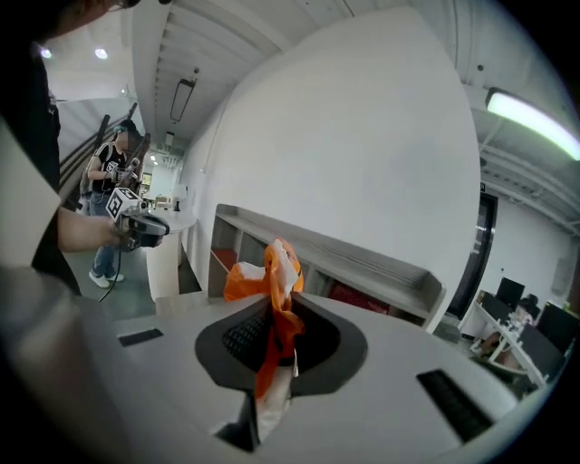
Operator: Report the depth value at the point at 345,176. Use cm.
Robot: 39.0 cm, roughly.
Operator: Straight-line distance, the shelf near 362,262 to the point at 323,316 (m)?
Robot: approx 0.330 m
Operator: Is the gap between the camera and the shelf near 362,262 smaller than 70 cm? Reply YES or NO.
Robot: YES
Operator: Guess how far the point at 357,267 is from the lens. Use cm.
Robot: 31.8 cm.
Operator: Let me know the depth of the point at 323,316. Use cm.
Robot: It's roughly 6.7 cm from the lens.
